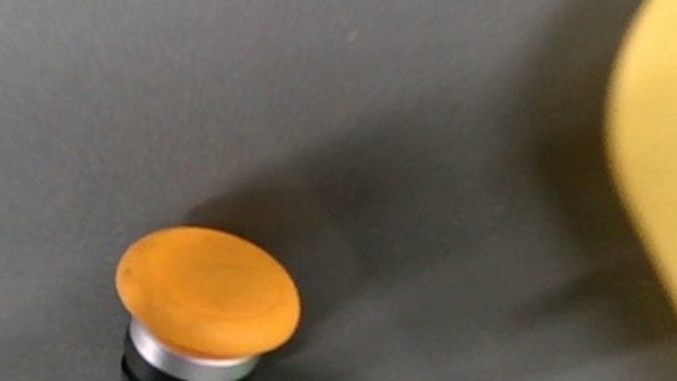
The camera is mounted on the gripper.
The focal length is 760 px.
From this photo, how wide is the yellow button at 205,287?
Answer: 3 centimetres
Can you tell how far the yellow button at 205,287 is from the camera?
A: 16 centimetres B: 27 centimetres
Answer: A: 16 centimetres
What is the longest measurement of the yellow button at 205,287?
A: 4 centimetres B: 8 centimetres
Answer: A: 4 centimetres
